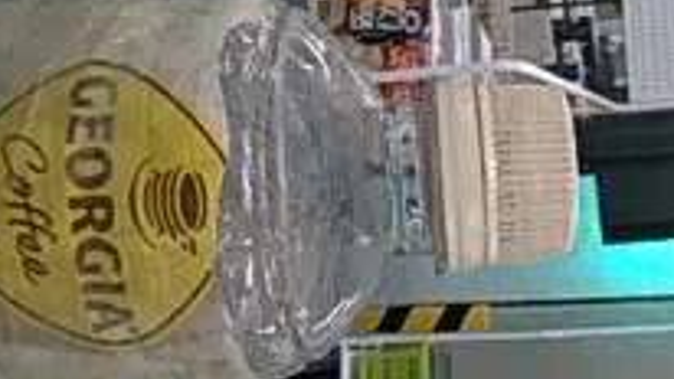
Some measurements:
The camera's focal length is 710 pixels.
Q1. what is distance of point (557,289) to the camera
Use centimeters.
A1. 210.6 cm

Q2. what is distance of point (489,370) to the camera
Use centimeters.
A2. 211.2 cm

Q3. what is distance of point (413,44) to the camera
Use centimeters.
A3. 156.1 cm

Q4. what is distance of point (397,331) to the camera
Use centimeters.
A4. 224.0 cm

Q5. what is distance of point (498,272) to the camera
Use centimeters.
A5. 218.8 cm

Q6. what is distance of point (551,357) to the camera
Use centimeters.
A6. 204.0 cm

